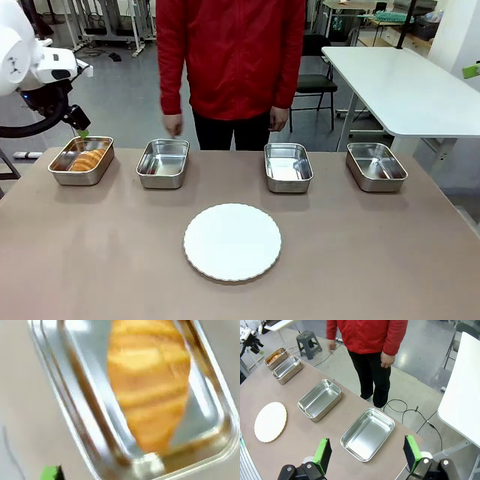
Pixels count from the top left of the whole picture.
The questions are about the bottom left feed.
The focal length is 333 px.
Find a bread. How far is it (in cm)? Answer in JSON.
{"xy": [147, 375], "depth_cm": 25.9}
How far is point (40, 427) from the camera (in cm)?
33.7
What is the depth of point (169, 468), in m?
0.271
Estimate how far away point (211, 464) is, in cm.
24.7
